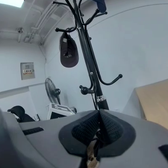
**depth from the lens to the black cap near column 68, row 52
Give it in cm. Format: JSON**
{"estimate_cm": 49.3}

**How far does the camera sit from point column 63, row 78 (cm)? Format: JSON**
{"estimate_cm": 184.3}

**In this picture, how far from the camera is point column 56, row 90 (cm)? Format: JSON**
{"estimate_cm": 166.0}

